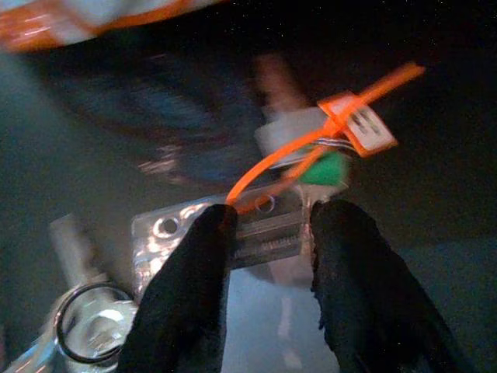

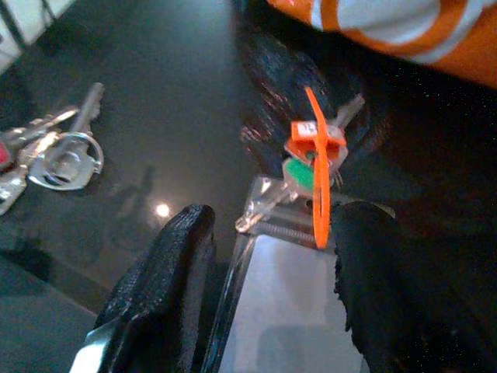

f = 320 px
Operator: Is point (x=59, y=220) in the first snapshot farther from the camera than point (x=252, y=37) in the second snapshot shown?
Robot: nope
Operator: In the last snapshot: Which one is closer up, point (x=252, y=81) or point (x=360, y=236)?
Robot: point (x=360, y=236)
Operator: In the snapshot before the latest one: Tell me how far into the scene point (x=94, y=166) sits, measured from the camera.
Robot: 121mm
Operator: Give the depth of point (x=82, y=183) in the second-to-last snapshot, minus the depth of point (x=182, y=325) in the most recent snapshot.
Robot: 53mm
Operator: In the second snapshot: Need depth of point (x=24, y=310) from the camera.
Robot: 116mm
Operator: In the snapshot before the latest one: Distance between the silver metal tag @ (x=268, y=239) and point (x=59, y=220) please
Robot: 77mm
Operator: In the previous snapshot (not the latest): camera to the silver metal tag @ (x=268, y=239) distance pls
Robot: 108mm
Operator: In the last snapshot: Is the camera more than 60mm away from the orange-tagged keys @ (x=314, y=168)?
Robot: yep
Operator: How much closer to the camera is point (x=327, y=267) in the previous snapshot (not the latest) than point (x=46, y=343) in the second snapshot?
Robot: 38mm
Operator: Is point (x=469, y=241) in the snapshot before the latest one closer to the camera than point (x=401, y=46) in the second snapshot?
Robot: yep
